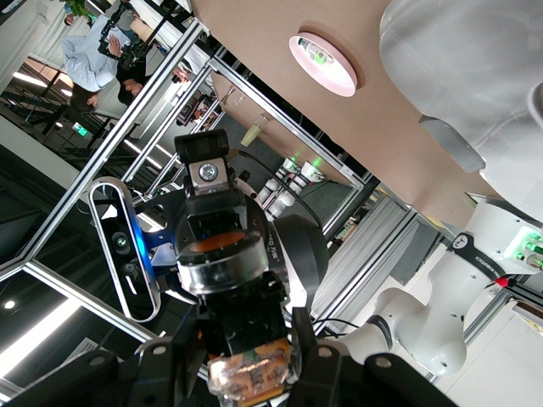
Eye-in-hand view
Given the spot at pixel (460, 246) and the switch located at (250, 369), the farther one from the lens is the spot at pixel (460, 246).
Of the spot at pixel (261, 36) and the spot at pixel (495, 142), the one with the larger depth is the spot at pixel (261, 36).
Judging by eye, the spot at pixel (409, 30) is 19.2 centimeters from the camera.
